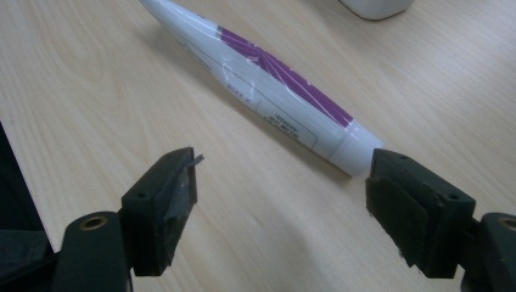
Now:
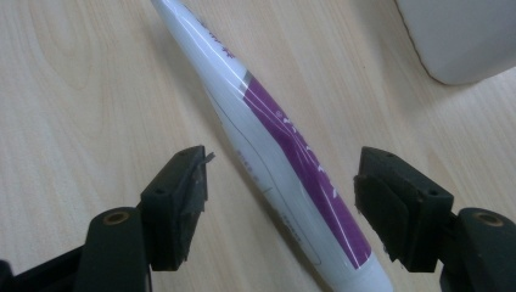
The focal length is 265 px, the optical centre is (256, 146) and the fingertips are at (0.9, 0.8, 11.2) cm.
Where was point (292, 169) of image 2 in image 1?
[273, 77]
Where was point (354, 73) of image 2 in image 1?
[303, 29]
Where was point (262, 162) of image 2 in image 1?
[248, 84]
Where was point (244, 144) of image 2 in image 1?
[230, 76]
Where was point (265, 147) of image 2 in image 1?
[245, 70]
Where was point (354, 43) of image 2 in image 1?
[297, 11]
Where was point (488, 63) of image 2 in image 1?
out of view
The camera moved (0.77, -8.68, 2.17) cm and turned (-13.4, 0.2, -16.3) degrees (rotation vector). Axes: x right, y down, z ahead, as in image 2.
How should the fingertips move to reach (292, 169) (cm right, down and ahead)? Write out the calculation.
In image 1: (273, 77)
Lens distortion: small
Corrected for the turn = (273, 77) rotated by (13.4, -0.2, 16.3) degrees = (303, 15)
Disparity in y = 15 - 169 = -154 px
Pixels from centre = 15 - 146 = -131 px
Depth = (focal length * move down - pixels from centre * move ahead) / disparity = (265 * (-8.68) - (-131) * 2.17) / (-154) = (-2300.2 - (-284.27)) / (-154) = -2015.93 / (-154) = 13.1 cm
Right of the camera = (x - centre x) * depth / focal length = (292 - 256) * 13.1 / 265 = 1.8 cm
Down from the camera = (y - centre y) * depth / focal length = (169 - 146) * 13.1 / 265 = 1.1 cm
Offset = (right, down, depth) - fingertips = (1.8, 1.1, 13.1) - (0.9, 0.8, 11.2) = (0.9, 0.3, 1.9) cm
Between the fingers? no
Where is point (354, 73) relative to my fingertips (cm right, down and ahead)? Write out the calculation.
In image 1: (303, 29)
Lens distortion: small
Corrected for the turn = (303, 29) rotated by (13.4, -0.2, 16.3) degrees = (353, -32)
Disparity in y = -32 - 73 = -105 px
Pixels from centre = -32 - 146 = -178 px
Depth = (focal length * move down - pixels from centre * move ahead) / disparity = (265 * (-8.68) - (-178) * 2.17) / (-105) = (-2300.2 - (-386.26)) / (-105) = -1913.94 / (-105) = 18.2 cm
Right of the camera = (x - centre x) * depth / focal length = (354 - 256) * 18.2 / 265 = 6.7 cm
Down from the camera = (y - centre y) * depth / focal length = (73 - 146) * 18.2 / 265 = -5.0 cm
Offset = (right, down, depth) - fingertips = (6.7, -5.0, 18.2) - (0.9, 0.8, 11.2) = (5.8, -5.8, 7.0) cm
Between the fingers? no
